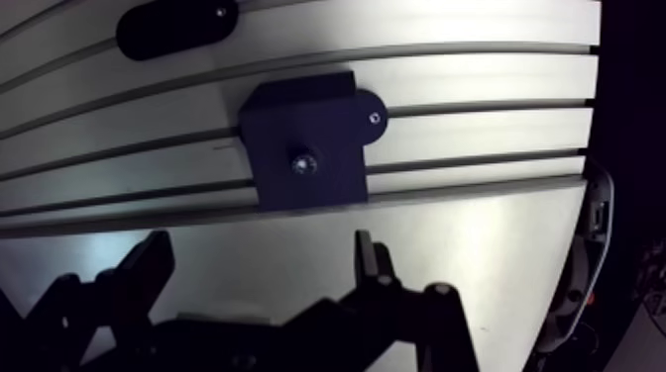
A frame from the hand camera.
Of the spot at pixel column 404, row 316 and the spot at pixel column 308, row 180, the spot at pixel column 404, row 316 is higher.
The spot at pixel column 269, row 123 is 6.9 centimetres above the table.
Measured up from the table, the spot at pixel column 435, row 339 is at 22.4 centimetres.
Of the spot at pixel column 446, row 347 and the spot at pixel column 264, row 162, the spot at pixel column 264, row 162 is lower.
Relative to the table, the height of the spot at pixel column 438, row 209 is 0.0 centimetres.
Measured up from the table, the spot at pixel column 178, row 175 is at 0.0 centimetres.
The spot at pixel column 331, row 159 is 6.8 centimetres above the table.
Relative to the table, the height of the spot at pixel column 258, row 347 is 23.3 centimetres.
